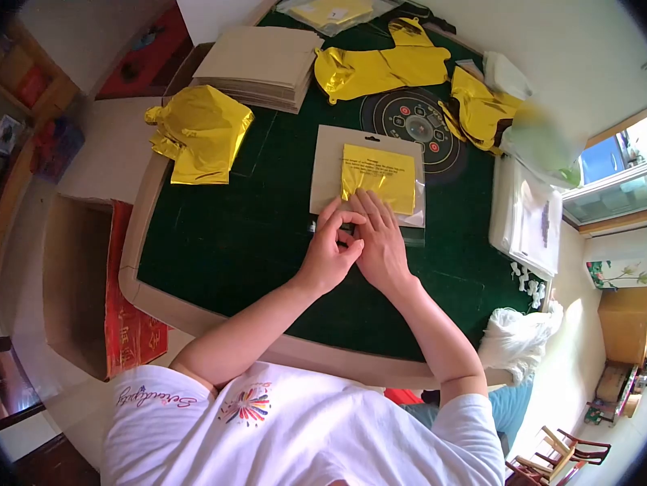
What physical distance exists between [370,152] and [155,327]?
2.182 ft

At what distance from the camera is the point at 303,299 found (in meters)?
0.295

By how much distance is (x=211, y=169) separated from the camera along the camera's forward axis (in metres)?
0.344

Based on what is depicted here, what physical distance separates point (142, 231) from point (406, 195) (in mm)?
454

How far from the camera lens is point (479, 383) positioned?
0.958 feet

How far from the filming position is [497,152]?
0.444 m

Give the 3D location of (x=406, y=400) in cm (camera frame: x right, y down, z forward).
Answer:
(34.0, 63.9, 82.2)

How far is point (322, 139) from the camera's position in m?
0.397

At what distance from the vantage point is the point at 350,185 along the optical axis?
15.26 inches

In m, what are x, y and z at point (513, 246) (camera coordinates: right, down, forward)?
(0.370, 0.008, 0.379)

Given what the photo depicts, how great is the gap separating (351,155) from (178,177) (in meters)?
0.282

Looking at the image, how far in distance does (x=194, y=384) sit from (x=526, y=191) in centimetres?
67.1

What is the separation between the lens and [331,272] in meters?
0.300

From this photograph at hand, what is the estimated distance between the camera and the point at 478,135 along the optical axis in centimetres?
42.8

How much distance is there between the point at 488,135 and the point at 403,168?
0.260 m

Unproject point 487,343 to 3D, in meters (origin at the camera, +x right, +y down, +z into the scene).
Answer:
(0.306, 0.188, 0.362)

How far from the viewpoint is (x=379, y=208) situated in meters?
0.370
